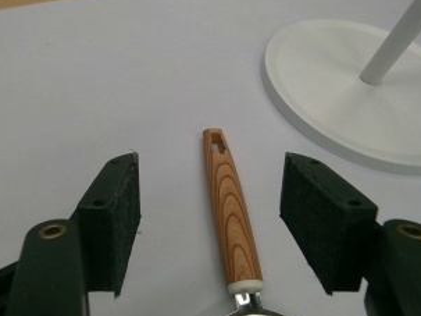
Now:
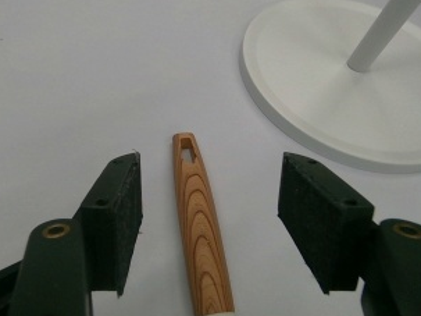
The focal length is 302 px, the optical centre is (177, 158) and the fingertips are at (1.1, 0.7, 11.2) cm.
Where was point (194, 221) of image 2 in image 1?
[226, 202]
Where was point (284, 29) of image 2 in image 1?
[301, 46]
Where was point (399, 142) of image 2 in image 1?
[410, 147]
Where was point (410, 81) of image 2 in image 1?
[418, 94]
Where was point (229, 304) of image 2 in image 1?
[258, 273]
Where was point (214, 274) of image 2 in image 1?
[245, 247]
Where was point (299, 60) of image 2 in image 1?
[316, 73]
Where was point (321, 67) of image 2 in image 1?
[336, 79]
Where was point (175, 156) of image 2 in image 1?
[206, 148]
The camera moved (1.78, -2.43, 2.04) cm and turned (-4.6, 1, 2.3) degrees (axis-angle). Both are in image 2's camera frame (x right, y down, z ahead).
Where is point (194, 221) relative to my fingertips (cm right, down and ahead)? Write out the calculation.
In image 1: (226, 202)
Lens distortion: small
Without the rotation = (226, 202) rotated by (4.6, -1, -2.3) degrees = (221, 176)
Shift in y = 176 - 221 = -45 px
Pixels from centre = 176 - 158 = 18 px
Depth = (focal length · move down - pixels from centre · move ahead) / shift = (302 · (-2.43) - 18 · 2.04) / (-45) = (-733.86 - 36.72) / (-45) = -770.58 / (-45) = 17.1 cm
Right of the camera = (x - centre x) · depth / focal length = (194 - 177) · 17.1 / 302 = 1.0 cm
Down from the camera = (y - centre y) · depth / focal length = (221 - 158) · 17.1 / 302 = 3.6 cm
Offset = (right, down, depth) - fingertips = (1.0, 3.6, 17.1) - (1.1, 0.7, 11.2) = (-0.1, 2.9, 5.9) cm
Between the fingers? no
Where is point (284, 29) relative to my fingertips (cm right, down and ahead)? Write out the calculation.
In image 1: (301, 46)
Lens distortion: small
Without the rotation = (301, 46) rotated by (4.6, -1, -2.3) degrees = (294, 13)
Shift in y = 13 - 29 = -16 px
Pixels from centre = 13 - 158 = -145 px
Depth = (focal length · move down - pixels from centre · move ahead) / shift = (302 · (-2.43) - (-145) · 2.04) / (-16) = (-733.86 - (-295.8)) / (-16) = -438.06 / (-16) = 27.4 cm
Right of the camera = (x - centre x) · depth / focal length = (284 - 177) · 27.4 / 302 = 9.7 cm
Down from the camera = (y - centre y) · depth / focal length = (29 - 158) · 27.4 / 302 = -11.7 cm
Offset = (right, down, depth) - fingertips = (9.7, -11.7, 27.4) - (1.1, 0.7, 11.2) = (8.6, -12.4, 16.2) cm
Between the fingers? no
